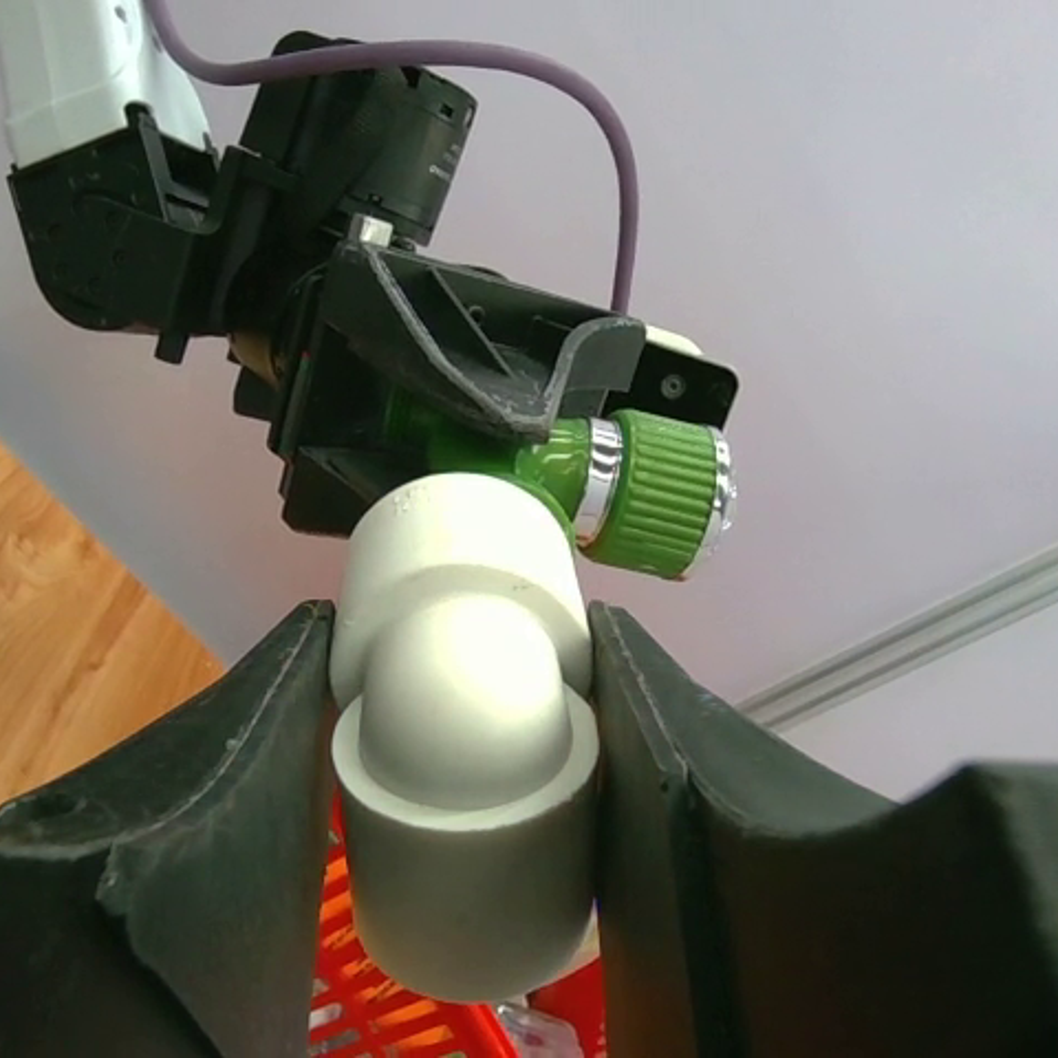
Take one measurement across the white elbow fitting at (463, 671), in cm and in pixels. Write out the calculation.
Physical size ~ 7.1 cm
Edges: (458, 474), (472, 998)
Apparent size = sqrt((472 - 458)**2 + (998 - 474)**2) = 524 px
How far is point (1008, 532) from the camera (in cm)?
82.2
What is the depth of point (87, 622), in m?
0.70
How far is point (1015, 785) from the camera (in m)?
0.04
